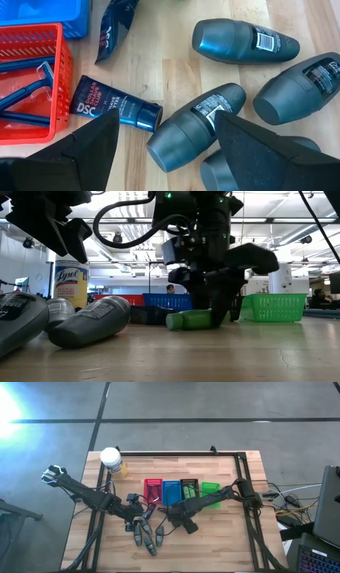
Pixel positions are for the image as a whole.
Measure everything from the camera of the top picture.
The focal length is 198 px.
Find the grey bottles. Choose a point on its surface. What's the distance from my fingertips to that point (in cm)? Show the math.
Where the fingertips would meet: pixel (167, 117), depth: about 11.0 cm
Grey bottles: pixel (244, 41), depth: about 19.3 cm
Forward = object depth - fingertip depth = 19.3 - 11.0 = 8.3 cm
Right of the fingertips: about 8.3 cm
Down from the fingertips: about -6.0 cm
Total distance = sqrt(forward^2 + right^2 + down^2) = sqrt(8.3^2 + 8.3^2 + (-6.0)^2) = 13.2 cm
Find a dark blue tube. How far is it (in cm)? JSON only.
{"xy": [113, 21], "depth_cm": 21.3}
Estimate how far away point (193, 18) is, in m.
0.244
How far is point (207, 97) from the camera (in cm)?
19.5
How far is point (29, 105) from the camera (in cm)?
22.2
